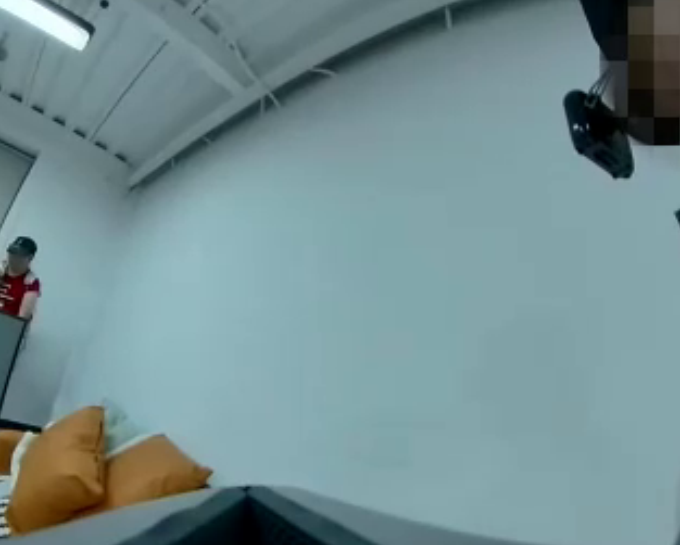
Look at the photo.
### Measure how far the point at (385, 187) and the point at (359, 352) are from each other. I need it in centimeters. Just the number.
57.5

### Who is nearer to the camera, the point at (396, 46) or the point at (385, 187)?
point at (385, 187)

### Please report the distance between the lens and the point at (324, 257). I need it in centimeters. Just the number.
114.7

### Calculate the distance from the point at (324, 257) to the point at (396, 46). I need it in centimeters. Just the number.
118.4

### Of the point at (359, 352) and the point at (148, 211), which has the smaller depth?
point at (359, 352)

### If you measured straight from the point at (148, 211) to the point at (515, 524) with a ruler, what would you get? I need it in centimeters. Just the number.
285.0

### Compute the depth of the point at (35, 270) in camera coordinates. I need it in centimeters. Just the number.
187.8

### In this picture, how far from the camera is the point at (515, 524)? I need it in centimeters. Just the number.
53.7

